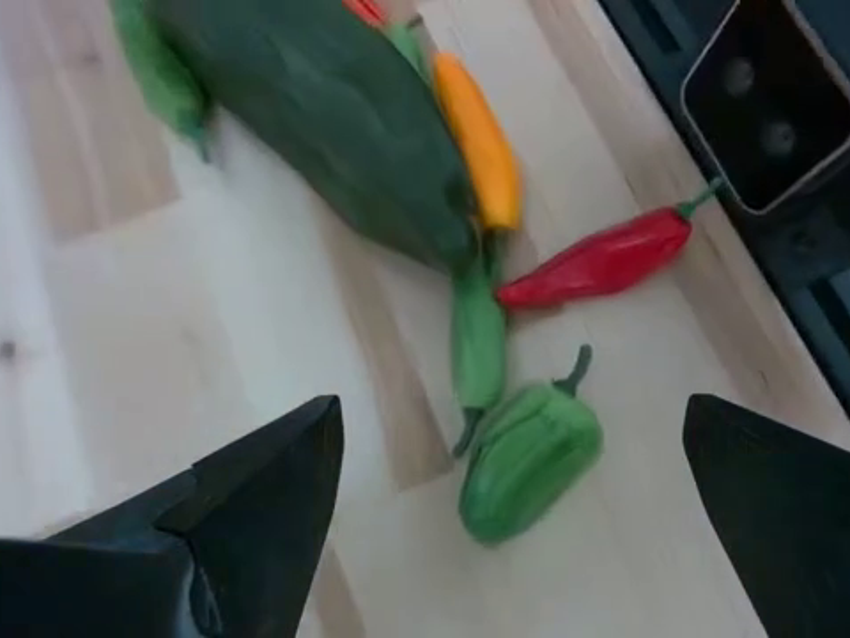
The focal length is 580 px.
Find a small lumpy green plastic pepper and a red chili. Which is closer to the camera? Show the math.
Small lumpy green plastic pepper: pixel (539, 440), depth ≈ 12.7 cm
Red chili: pixel (622, 254), depth ≈ 14.8 cm
Comparison: 12.7 < 14.8
Answer: small lumpy green plastic pepper
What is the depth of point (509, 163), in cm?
15.4
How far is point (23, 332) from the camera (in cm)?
15.5
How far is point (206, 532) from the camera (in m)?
0.062
